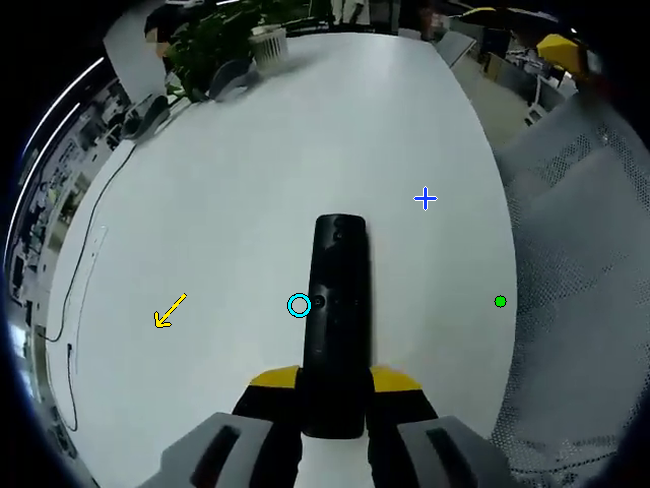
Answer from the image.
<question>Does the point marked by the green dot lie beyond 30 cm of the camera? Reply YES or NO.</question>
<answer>NO</answer>
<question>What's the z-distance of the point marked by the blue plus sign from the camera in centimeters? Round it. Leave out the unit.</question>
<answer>18</answer>
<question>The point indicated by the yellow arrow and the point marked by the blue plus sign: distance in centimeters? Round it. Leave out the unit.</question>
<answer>28</answer>
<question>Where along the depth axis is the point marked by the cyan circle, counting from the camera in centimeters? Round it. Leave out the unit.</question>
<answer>15</answer>
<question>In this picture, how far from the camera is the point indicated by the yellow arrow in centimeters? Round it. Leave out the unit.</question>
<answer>15</answer>
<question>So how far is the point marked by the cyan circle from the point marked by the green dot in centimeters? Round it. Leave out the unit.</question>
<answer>16</answer>
